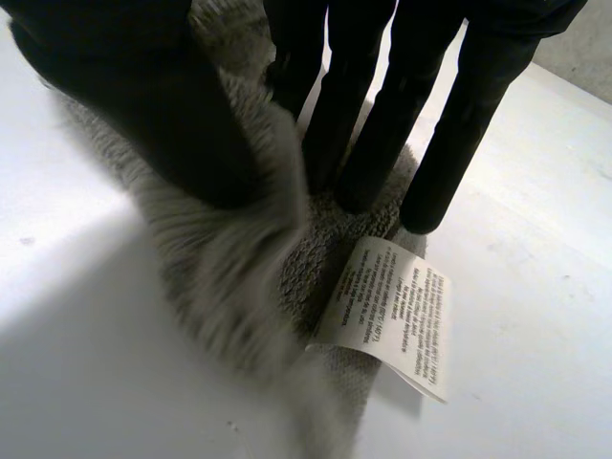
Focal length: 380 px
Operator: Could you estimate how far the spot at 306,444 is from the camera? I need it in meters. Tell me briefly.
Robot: The distance between the lens and the spot at 306,444 is 0.100 m.
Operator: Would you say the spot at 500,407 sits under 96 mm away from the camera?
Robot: no
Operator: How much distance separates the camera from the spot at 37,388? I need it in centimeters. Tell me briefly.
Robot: The z-distance from the camera to the spot at 37,388 is 9.2 cm.
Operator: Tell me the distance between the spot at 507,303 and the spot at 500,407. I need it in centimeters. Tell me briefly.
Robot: From the spot at 507,303 to the spot at 500,407 it is 4.9 cm.
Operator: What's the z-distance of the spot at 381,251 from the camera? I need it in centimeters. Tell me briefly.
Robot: The z-distance from the camera to the spot at 381,251 is 13.9 cm.
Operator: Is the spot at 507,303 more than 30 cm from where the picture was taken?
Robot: no
